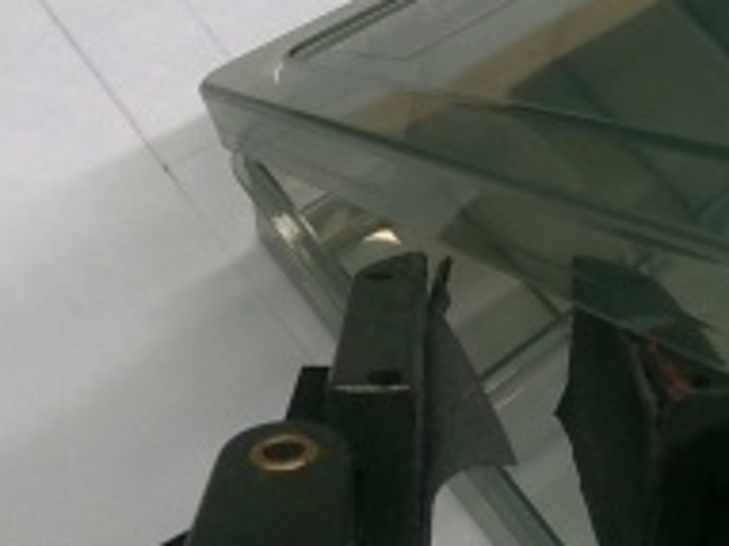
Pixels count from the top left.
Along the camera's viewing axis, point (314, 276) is 0.19 m out.
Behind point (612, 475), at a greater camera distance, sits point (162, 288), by 0.10 m.
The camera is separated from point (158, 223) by 0.20 m.
